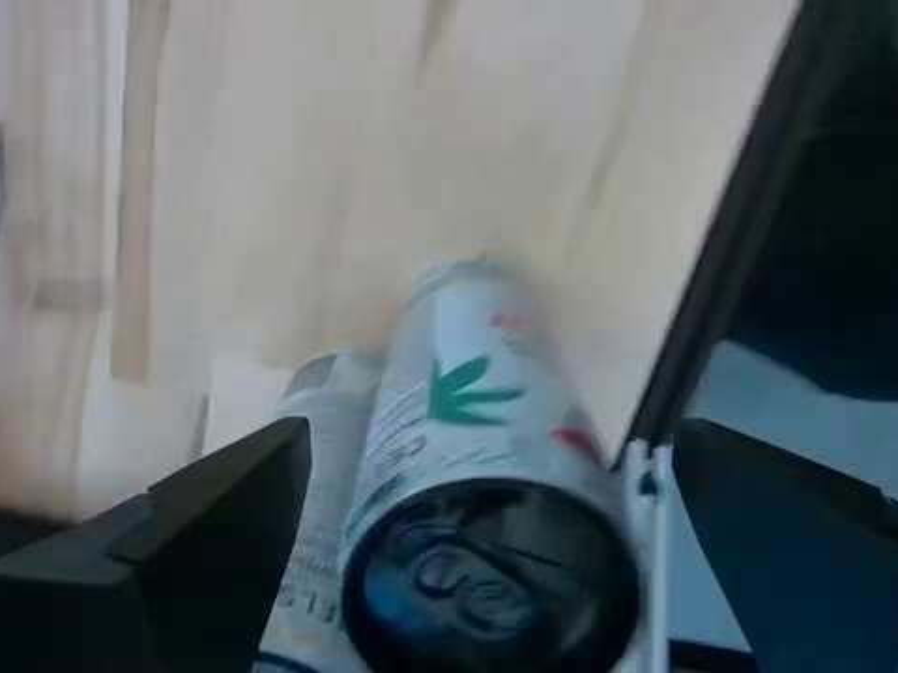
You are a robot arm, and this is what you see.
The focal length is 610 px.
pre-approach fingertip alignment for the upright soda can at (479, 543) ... Left by 0.4 cm, then down by 1.3 cm
